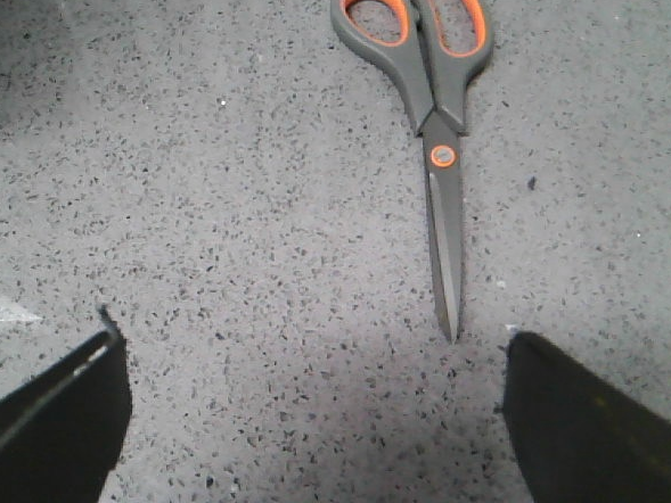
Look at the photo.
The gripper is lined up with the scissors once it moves 53 mm right and 39 mm up.
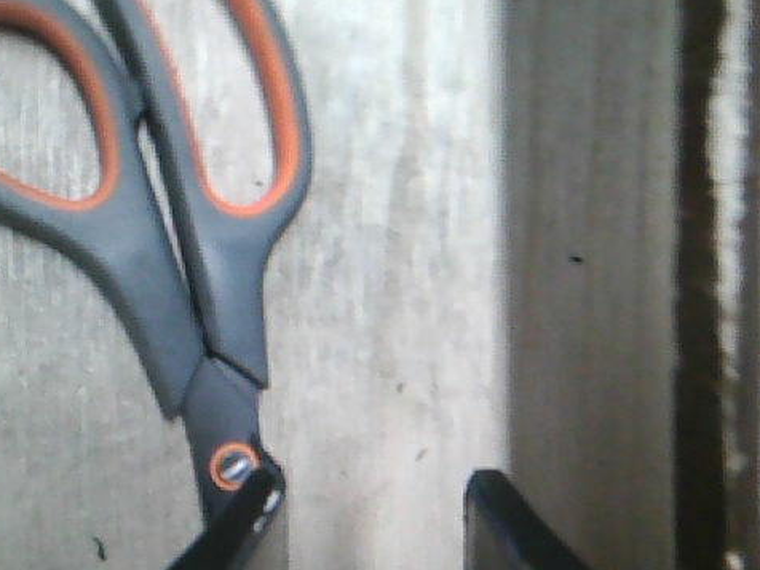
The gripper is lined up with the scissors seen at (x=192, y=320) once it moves 42 mm left and 13 mm up.
